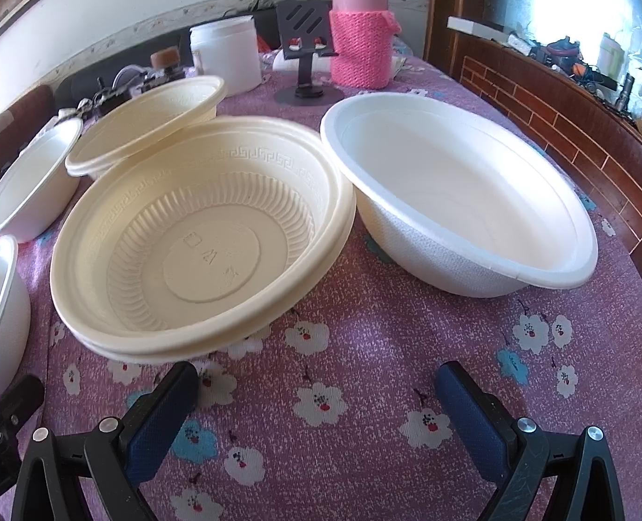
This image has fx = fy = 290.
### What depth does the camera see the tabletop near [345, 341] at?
117mm.

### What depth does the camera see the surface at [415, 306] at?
128mm.

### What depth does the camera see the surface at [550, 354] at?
109mm.

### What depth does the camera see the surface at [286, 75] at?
357mm.

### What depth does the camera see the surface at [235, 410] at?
99mm.

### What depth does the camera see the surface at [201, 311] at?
126mm.

